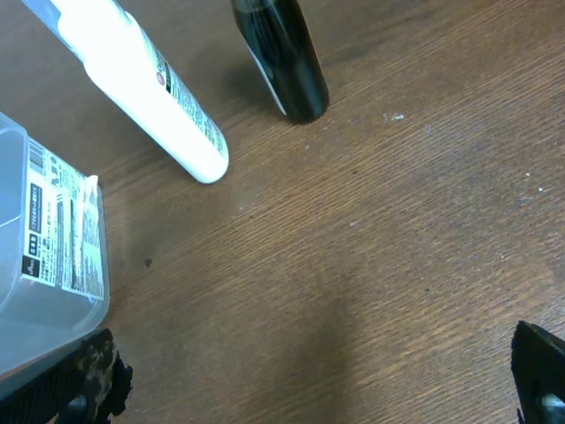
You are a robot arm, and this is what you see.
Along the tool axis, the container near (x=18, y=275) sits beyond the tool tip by 7.3cm.
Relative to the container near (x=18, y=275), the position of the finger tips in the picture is lower.
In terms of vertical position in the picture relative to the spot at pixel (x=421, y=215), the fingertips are further down.
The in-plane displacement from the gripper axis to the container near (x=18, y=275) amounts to 12.9cm to the left and 2.8cm down.
